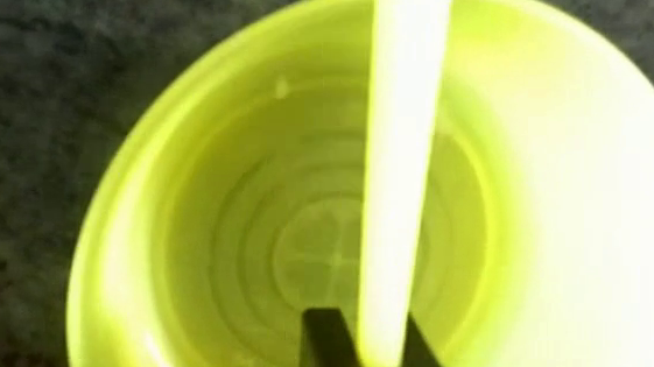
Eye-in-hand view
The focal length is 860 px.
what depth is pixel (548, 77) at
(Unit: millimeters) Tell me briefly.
Depth: 173mm.
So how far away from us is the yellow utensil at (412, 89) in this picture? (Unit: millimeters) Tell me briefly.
Depth: 130mm.
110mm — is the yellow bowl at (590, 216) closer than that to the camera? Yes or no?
no
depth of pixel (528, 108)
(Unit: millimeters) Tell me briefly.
187mm from the camera.
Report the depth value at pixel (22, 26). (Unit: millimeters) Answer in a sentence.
The depth is 174mm.
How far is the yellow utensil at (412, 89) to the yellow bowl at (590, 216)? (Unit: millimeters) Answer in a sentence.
It comes to 77mm.
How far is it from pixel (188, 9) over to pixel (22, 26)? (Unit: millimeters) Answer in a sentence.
I get 35mm.
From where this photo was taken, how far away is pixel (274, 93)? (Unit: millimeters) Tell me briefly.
186mm or so.
